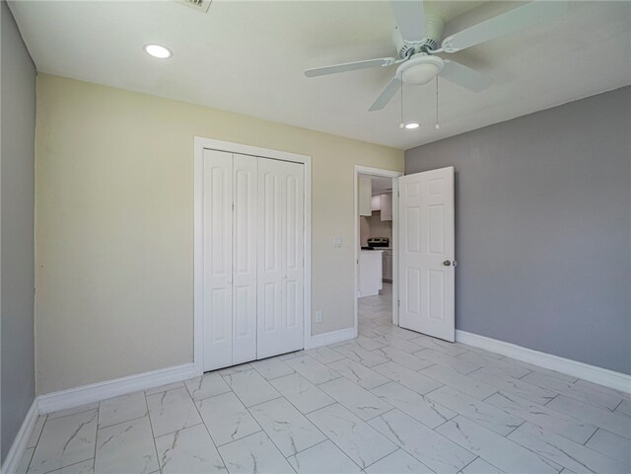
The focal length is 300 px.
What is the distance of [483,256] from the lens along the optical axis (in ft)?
11.3

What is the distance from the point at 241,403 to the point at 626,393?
3.13 m

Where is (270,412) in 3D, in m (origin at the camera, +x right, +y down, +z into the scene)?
(-0.33, 1.30, 2.21)

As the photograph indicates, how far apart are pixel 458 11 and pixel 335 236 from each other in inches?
95.9

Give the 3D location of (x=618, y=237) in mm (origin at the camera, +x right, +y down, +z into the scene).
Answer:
(2558, 4, 2512)

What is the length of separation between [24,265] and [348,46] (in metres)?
2.53

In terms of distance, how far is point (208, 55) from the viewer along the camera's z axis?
2.04m

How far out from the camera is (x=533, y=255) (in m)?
3.02

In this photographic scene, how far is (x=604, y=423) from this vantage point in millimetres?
2072

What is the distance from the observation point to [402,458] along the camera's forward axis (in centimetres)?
174

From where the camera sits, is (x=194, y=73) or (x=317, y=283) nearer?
(x=194, y=73)

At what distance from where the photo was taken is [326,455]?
1.77m

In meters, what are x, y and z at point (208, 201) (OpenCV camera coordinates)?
(-1.02, -0.33, 2.83)

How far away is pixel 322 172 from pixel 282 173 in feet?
1.79

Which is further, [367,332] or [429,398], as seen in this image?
[367,332]

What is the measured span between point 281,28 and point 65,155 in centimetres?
189

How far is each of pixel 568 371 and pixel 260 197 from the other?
3.38m

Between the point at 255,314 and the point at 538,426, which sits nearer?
the point at 538,426

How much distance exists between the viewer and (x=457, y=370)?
9.41 feet

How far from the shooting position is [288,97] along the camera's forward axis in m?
2.63

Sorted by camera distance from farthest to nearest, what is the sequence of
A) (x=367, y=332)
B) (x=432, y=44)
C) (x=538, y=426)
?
(x=367, y=332) → (x=538, y=426) → (x=432, y=44)

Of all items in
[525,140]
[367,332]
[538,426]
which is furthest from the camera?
[367,332]

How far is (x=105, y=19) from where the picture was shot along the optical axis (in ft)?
5.54
